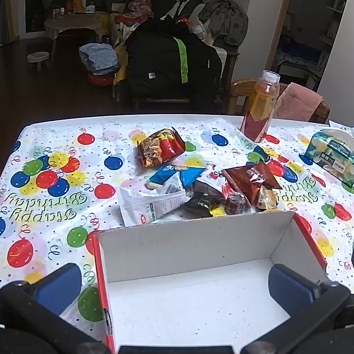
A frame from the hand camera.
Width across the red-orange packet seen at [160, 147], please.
67 mm.
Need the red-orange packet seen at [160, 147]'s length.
95 mm.
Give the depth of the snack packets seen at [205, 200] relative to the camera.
496 mm.
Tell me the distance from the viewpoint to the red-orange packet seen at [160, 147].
565 mm.
